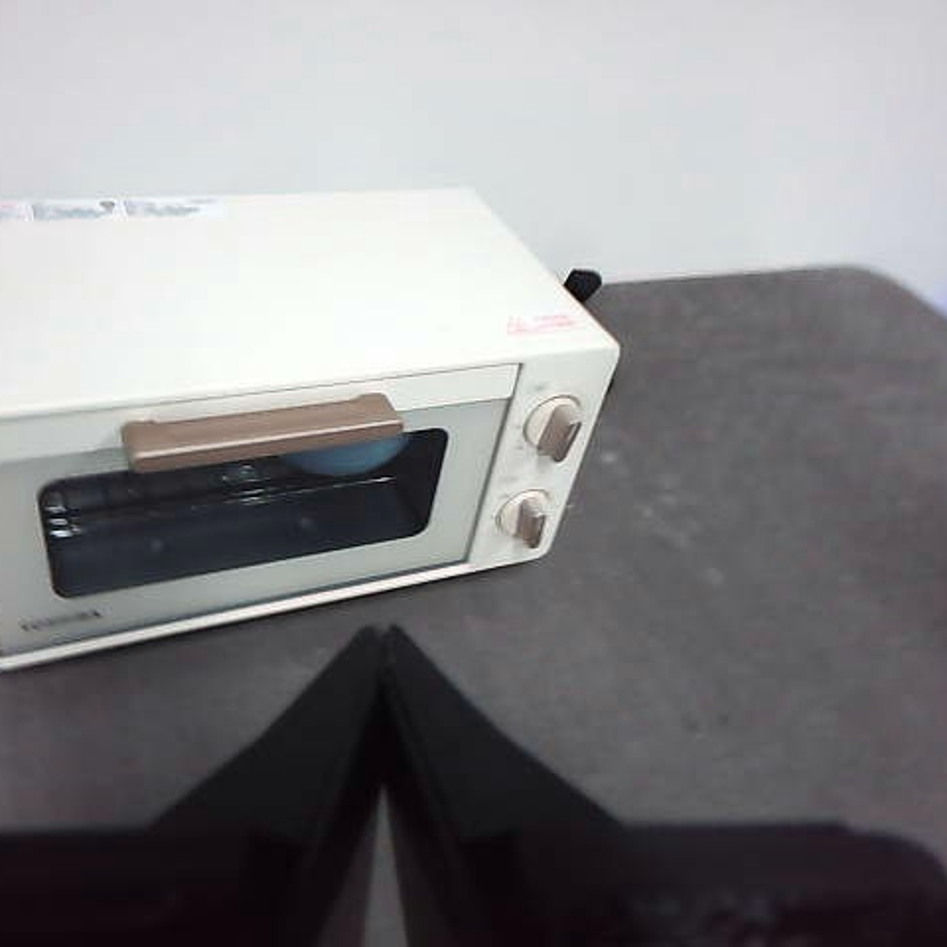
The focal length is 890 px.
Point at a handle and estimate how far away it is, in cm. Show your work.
Pixel: (156, 444)
Edges: (125, 449), (397, 415)
Apparent span = sqrt((397 - 125)^2 + (449 - 415)^2) = 274 px
True span: about 13.2 cm
Distance from the camera = focal length * true span / apparent span = 890 * 13.2 / 274 = 42.9 cm
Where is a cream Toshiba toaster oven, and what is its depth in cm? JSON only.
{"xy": [210, 409], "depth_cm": 43.1}
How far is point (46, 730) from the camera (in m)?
0.508
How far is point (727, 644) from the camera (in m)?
0.624
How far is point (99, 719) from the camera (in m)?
0.518
